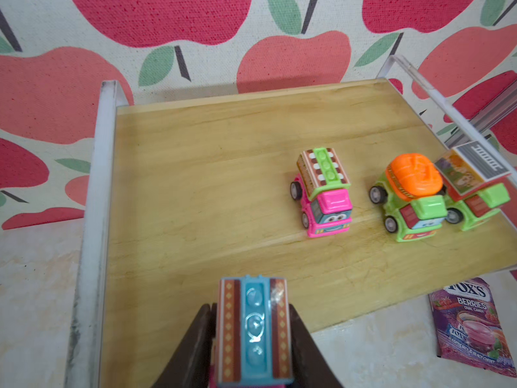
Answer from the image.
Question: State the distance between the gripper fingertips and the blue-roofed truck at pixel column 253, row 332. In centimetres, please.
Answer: 2.3

